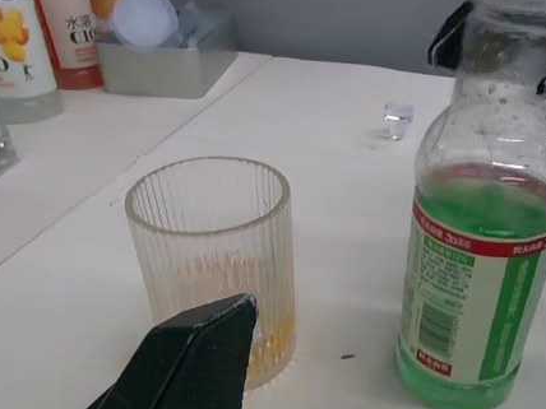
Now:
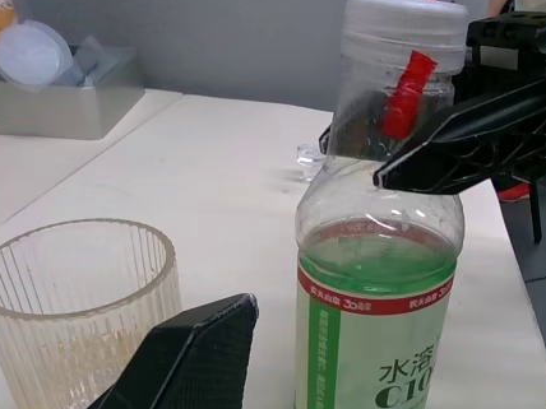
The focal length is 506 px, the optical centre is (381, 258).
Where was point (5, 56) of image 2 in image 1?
[122, 20]
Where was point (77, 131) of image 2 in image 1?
[181, 91]
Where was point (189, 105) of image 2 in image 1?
[280, 66]
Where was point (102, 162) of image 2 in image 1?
[205, 120]
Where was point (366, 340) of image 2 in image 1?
[476, 279]
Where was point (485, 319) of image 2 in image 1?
out of view
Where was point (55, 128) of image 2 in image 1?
[162, 87]
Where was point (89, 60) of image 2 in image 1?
[189, 24]
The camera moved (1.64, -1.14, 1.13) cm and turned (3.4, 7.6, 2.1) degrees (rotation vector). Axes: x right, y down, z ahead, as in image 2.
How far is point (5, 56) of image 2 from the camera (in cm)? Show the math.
Same point in image 1: (122, 20)
Lens distortion: too large to triangulate
Depth by eye ≈ 45.1 cm
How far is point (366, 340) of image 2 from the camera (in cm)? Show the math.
Same point in image 1: (476, 279)
Lens distortion: small
With the camera's turn undone = (476, 279) rotated by (-3.4, -7.6, -2.1) degrees = (409, 306)
Disparity in x = 409 - 366 = 43 px
Pixels from centre = 409 - 381 = 28 px
Depth = (focal length · move right - pixels from centre · move ahead) / disparity = (506 · 1.64 - 28 · 1.13) / 43 = (829.84 - 31.64) / 43 = 798.2 / 43 = 18.6 cm
